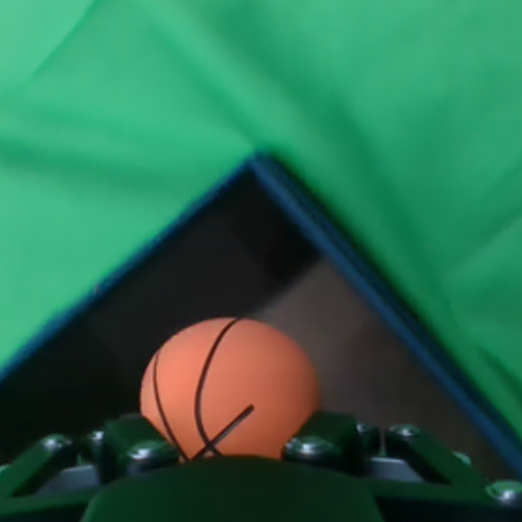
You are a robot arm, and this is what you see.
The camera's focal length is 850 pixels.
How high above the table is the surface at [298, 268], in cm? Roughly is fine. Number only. 0
